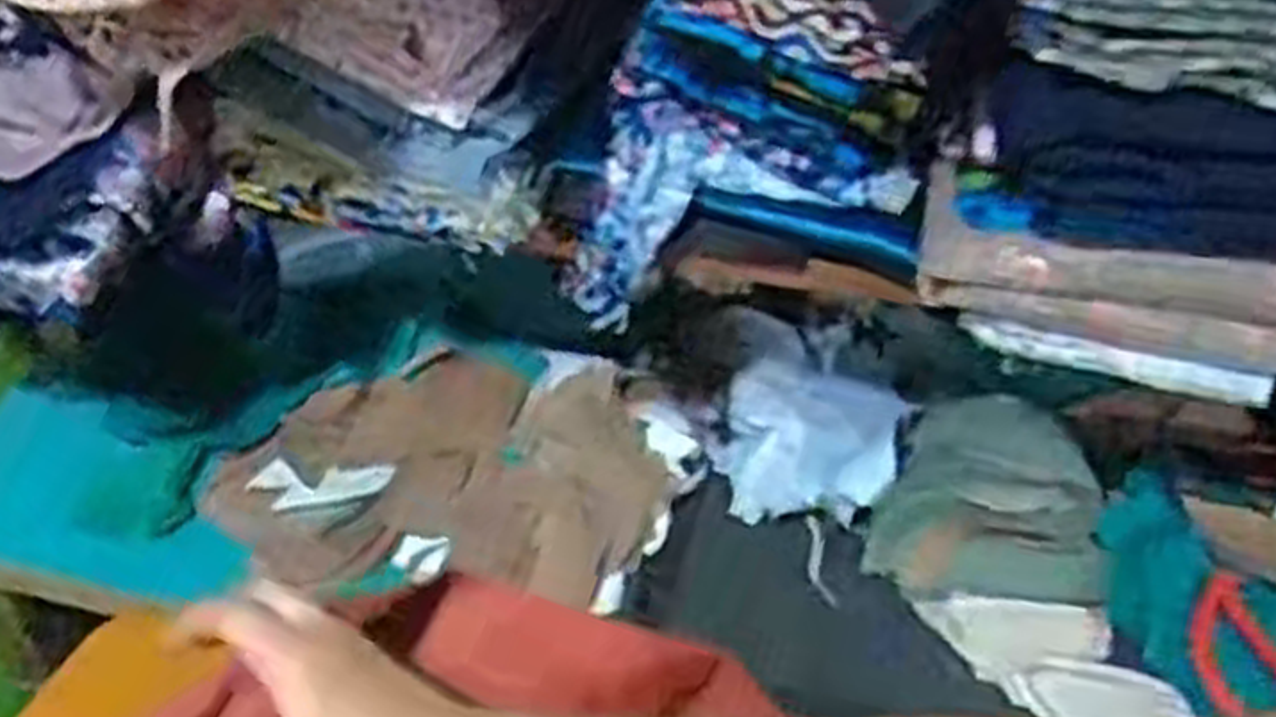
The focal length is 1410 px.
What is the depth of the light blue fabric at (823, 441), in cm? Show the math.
Edges: (713, 453), (897, 452)
True size ≈ 12.0 cm
Apparent size = √((897 - 713)² + (453 - 452)²) = 184 px
Distance from the camera = focal length · true size / apparent size = 1410 · 12.0 / 184 = 92.0 cm
